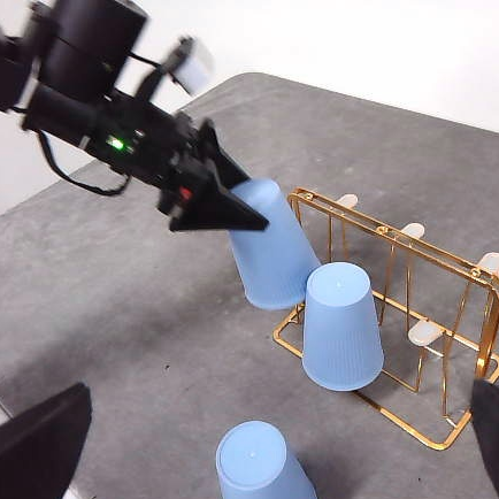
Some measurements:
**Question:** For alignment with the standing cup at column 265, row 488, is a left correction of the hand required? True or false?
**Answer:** True.

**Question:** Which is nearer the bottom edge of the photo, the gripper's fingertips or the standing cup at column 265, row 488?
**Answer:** The standing cup at column 265, row 488 is nearer the bottom of the photo than the gripper's fingertips.

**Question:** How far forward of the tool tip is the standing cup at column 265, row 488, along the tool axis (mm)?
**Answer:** That'd be 166 mm.

